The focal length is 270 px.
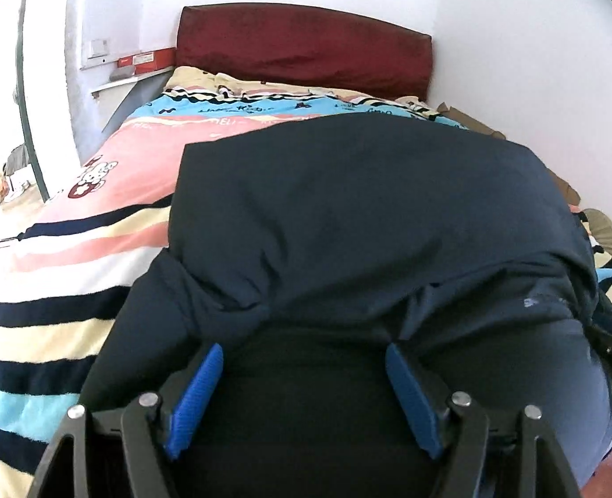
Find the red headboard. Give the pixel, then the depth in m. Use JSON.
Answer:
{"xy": [304, 48], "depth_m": 1.160}

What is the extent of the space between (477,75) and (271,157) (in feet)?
5.05

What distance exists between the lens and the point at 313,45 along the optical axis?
1157 millimetres

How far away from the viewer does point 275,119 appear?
78.8 cm

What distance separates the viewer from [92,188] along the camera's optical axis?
0.39 metres

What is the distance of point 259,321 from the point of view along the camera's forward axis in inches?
4.53

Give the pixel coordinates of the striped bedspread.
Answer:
(42, 292)

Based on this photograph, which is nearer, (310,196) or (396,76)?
(310,196)

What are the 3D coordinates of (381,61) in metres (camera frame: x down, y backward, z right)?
(-1.085, -1.252, 0.424)

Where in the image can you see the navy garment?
(370, 221)

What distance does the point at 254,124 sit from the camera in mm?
727

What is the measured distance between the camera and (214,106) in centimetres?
89.4

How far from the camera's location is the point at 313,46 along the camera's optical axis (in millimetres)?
1160

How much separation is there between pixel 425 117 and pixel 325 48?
2.088 feet

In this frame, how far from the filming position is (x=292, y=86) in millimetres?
1216

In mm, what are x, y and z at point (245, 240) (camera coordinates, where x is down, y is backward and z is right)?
(-4, -121, -27)

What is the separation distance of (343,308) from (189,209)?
3.57 inches

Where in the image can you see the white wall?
(530, 61)

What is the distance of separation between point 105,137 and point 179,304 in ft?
4.39

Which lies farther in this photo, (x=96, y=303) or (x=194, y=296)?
(x=96, y=303)
